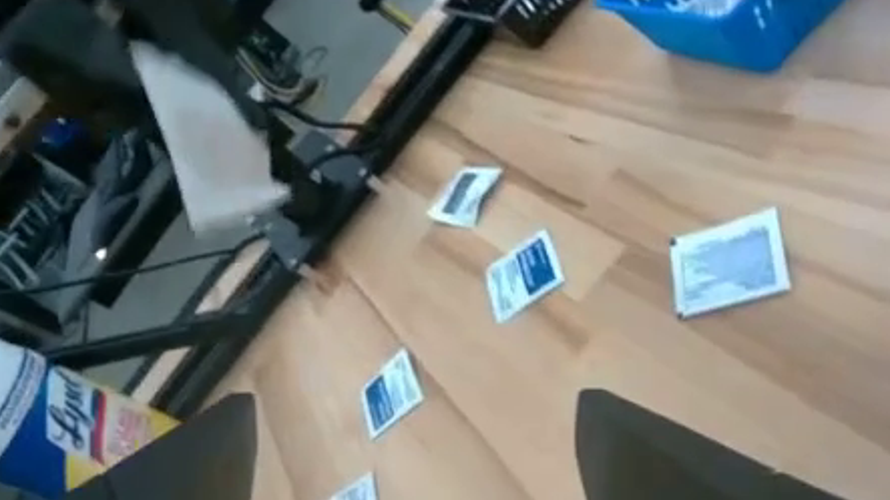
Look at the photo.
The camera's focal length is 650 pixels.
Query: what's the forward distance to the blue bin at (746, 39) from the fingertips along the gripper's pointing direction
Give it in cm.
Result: About 26.3 cm
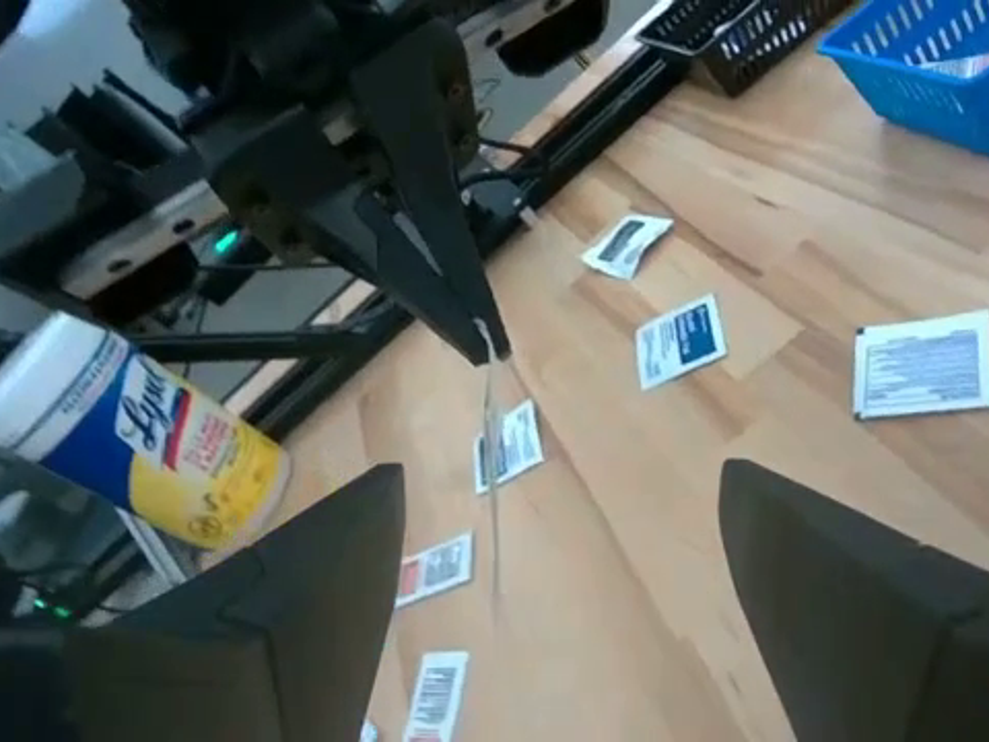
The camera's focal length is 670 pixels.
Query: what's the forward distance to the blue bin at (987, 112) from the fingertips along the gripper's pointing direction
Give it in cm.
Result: About 21.8 cm
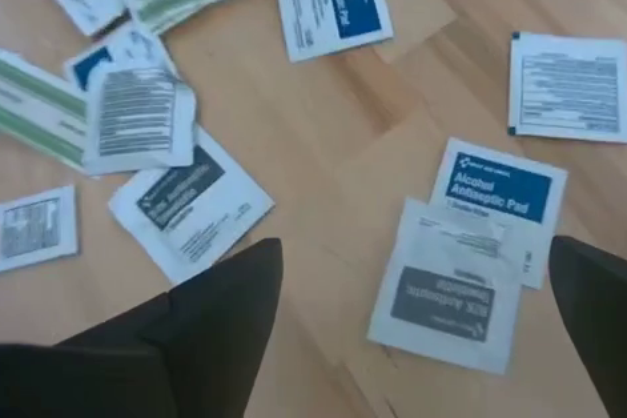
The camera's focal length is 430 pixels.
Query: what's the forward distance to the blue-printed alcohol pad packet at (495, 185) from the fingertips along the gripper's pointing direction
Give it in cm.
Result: About 6.9 cm
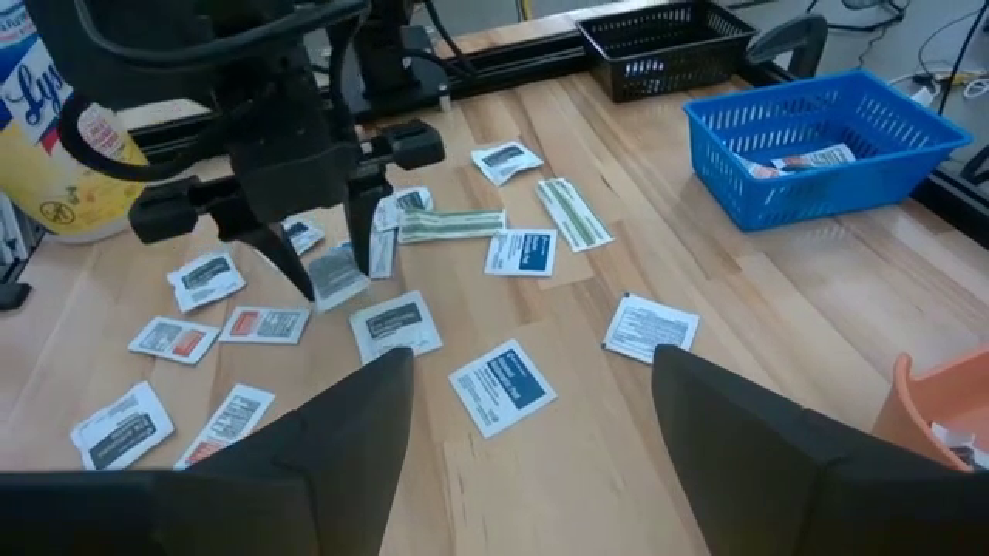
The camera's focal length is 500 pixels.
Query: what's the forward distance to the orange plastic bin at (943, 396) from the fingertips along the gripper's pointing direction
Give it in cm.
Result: About 11.0 cm
